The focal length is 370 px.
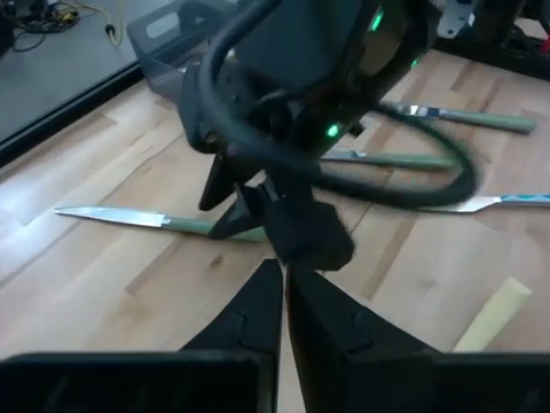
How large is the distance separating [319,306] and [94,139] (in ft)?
1.408

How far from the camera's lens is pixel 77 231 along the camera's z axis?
34.3 cm

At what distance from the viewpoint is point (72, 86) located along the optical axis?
6.754 ft

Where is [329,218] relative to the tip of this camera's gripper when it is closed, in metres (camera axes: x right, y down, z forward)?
(0.030, -0.013, 0.119)

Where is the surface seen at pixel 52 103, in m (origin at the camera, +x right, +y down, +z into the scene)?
(-1.222, -0.563, 1.946)

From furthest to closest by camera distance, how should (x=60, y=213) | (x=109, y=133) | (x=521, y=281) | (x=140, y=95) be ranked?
(x=140, y=95)
(x=109, y=133)
(x=60, y=213)
(x=521, y=281)

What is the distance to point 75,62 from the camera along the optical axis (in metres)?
2.220

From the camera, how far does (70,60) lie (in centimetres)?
223.9

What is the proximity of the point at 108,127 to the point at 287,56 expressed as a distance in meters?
0.351

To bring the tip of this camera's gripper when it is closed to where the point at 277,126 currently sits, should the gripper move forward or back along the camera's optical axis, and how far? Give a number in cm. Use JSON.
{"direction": "forward", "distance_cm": 11.0}

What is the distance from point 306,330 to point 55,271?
31.0cm

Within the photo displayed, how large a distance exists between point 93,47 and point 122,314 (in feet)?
8.394

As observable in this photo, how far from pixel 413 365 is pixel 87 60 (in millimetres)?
2669

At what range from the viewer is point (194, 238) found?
1.125 ft

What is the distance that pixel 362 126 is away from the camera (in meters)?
0.259

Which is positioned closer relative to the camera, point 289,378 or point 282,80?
point 282,80

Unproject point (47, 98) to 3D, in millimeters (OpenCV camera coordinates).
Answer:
(-1269, -605, 1979)

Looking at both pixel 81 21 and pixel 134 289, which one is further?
pixel 81 21

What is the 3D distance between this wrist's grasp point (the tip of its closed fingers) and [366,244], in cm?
24.7

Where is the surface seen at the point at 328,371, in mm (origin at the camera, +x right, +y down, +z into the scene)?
(9, 30, 67)

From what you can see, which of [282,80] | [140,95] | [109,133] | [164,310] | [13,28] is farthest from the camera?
[13,28]

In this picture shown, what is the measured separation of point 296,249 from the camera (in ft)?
0.680

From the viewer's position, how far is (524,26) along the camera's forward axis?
0.584 m

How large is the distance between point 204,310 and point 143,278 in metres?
0.063

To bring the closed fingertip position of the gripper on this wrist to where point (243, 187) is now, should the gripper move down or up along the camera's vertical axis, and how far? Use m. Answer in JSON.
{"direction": "up", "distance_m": 0.033}

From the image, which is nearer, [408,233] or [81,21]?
[408,233]

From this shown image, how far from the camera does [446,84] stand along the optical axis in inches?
20.35
